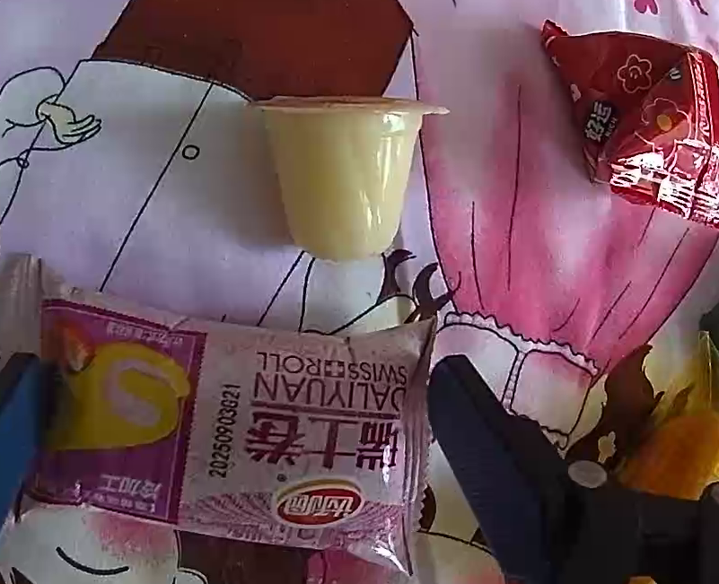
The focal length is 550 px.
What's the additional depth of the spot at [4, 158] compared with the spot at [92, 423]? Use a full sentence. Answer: From the camera, the spot at [4, 158] is more distant than the spot at [92, 423] by 2.1 cm.
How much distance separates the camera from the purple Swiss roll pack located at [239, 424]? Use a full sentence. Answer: The purple Swiss roll pack located at [239, 424] lies at roughly 10.3 cm from the camera.
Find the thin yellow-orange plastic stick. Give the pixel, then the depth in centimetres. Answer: I don't see a thin yellow-orange plastic stick.
